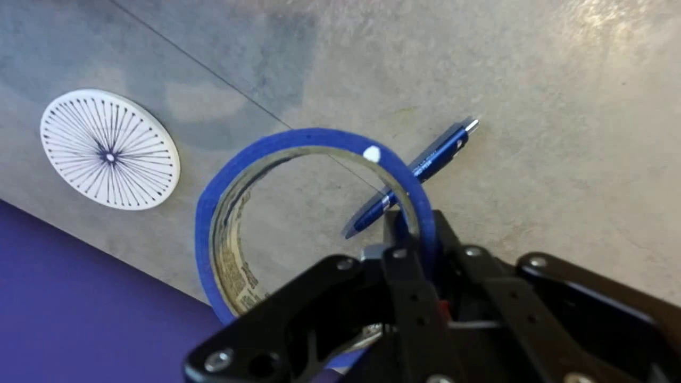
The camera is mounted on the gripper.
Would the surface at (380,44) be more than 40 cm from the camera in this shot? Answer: no
